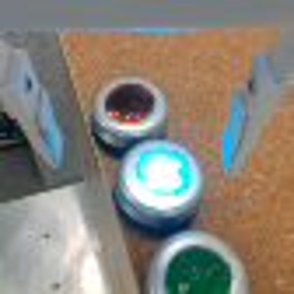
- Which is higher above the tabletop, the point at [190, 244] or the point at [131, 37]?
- The point at [190, 244].
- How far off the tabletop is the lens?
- Approximately 27.9 centimetres.
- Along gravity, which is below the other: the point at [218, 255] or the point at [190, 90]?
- The point at [190, 90].
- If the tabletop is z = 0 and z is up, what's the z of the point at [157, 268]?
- Approximately 3.5 centimetres.
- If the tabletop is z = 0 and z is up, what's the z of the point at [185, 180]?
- Approximately 4.2 centimetres.
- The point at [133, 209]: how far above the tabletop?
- Approximately 3.1 centimetres.
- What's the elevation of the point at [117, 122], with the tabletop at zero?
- Approximately 3.8 centimetres.
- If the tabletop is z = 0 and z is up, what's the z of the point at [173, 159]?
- Approximately 4.4 centimetres.
